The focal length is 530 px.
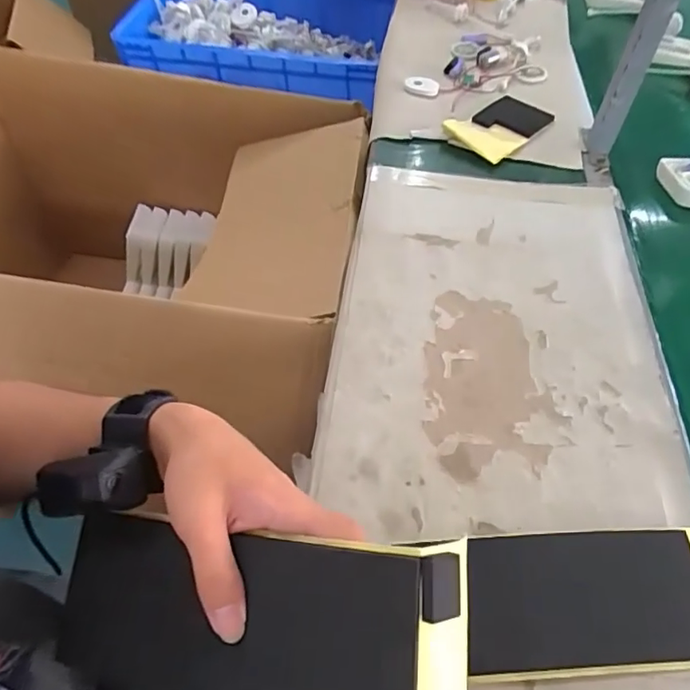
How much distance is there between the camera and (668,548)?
39.5 cm

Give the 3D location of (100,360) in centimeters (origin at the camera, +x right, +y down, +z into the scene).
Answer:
(-26.2, 1.6, 62.3)

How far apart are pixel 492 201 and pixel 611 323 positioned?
0.739 ft

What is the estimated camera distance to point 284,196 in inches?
33.44

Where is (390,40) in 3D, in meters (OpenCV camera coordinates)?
(0.092, -0.583, 1.003)

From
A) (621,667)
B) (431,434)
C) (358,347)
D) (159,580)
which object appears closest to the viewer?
(159,580)

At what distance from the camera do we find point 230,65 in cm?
103.8

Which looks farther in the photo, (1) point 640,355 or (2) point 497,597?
(1) point 640,355

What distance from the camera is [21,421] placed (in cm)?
38.2

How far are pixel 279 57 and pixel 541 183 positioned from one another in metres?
0.598

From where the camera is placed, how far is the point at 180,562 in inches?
13.10

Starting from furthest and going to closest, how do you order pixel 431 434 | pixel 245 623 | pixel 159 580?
pixel 431 434 > pixel 159 580 > pixel 245 623

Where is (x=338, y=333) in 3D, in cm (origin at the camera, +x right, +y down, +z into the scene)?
(-0.3, -1.3, 55.5)

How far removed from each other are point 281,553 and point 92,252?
103.6 cm

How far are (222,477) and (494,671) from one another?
0.237 m

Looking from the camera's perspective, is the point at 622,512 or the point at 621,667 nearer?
the point at 621,667

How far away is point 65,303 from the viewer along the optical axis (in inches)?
23.48

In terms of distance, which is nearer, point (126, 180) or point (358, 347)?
point (358, 347)

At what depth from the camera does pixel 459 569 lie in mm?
273

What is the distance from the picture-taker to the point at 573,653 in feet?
1.188

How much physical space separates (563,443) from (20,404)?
1.407 ft

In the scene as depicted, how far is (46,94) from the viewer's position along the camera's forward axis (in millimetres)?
946

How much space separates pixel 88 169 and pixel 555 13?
96.1 centimetres
